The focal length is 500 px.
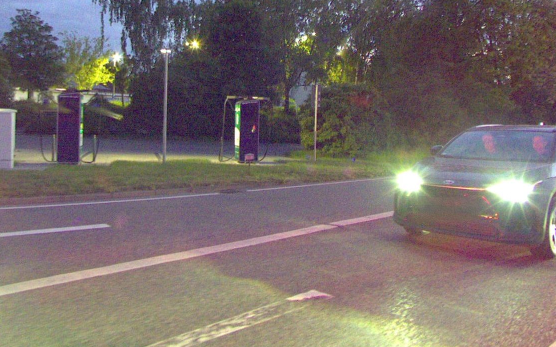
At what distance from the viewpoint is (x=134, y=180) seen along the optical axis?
37.5ft

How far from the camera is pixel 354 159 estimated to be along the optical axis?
71.5 feet

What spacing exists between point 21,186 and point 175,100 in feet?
79.9

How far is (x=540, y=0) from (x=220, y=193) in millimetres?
34554

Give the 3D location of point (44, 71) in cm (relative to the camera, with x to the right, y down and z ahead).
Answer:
(-2071, -866, 4120)

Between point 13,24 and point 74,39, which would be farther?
point 74,39

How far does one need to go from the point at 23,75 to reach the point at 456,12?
118 ft

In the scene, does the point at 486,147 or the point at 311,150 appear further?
the point at 311,150

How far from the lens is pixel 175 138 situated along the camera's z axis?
3325 centimetres

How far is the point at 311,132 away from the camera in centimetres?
2329

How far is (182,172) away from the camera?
14.1m

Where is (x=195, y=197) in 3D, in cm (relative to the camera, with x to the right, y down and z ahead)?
(-172, 48, 1036)

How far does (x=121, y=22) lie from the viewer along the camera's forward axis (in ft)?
106

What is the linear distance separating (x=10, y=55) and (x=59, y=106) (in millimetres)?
31464

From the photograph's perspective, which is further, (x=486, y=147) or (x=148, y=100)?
(x=148, y=100)

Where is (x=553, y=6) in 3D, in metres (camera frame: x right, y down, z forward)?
(19.06, -11.35, 37.27)

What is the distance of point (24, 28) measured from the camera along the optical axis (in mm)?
40625

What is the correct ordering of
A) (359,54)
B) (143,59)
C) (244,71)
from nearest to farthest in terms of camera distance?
(143,59)
(244,71)
(359,54)

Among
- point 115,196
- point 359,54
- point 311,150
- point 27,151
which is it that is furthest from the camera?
point 359,54

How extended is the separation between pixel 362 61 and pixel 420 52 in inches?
888

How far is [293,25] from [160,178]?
1336 inches

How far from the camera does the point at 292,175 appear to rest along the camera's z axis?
14.6m

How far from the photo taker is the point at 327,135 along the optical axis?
2304 centimetres
